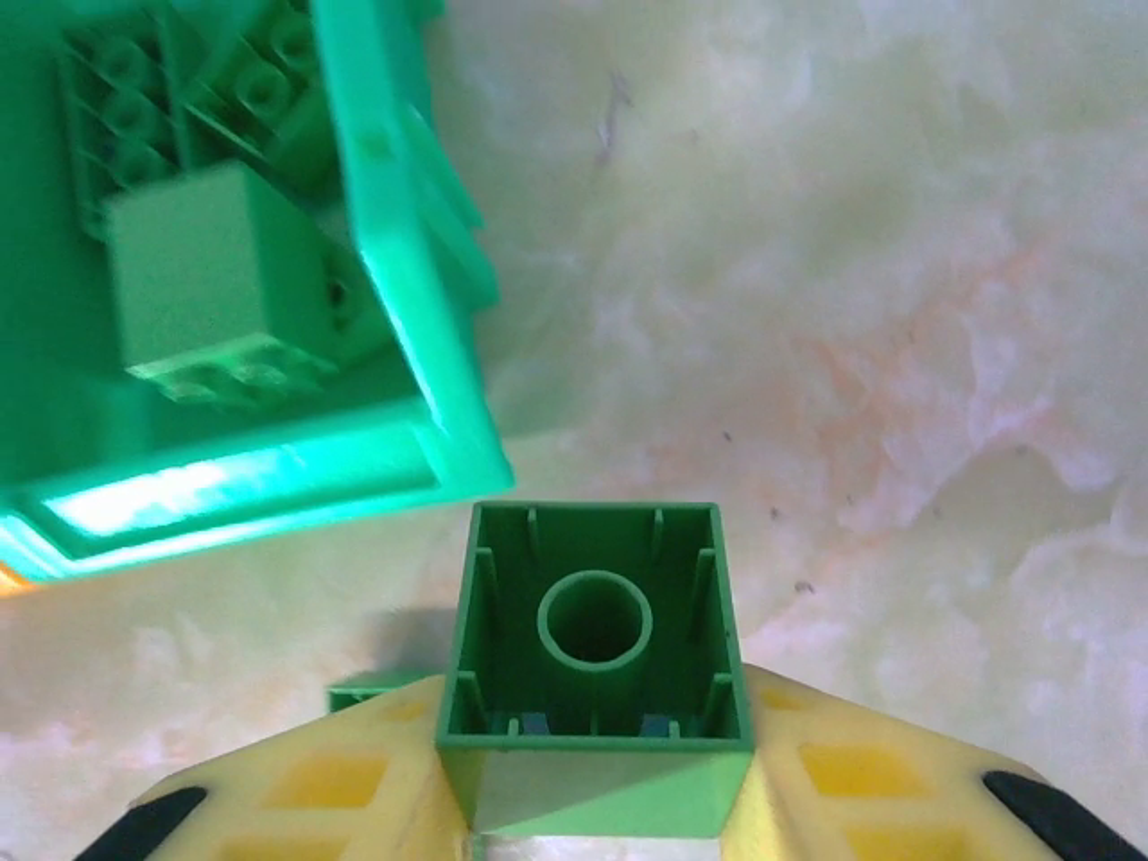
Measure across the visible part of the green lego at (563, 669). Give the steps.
Real size ≈ 3.2 cm
Edges: (451, 668), (740, 671)
Apparent size = √((740 - 451)² + (671 - 668)²) = 289 px
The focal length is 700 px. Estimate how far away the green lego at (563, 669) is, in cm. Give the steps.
Depth = focal length · real size / apparent size = 700 · 3.2 / 289 = 7.8 cm
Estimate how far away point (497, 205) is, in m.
0.20
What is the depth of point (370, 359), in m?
0.19
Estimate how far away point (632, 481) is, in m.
0.18
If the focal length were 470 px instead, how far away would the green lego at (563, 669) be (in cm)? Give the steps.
Depth = focal length · real size / apparent size = 470 · 3.2 / 289 = 5.2 cm
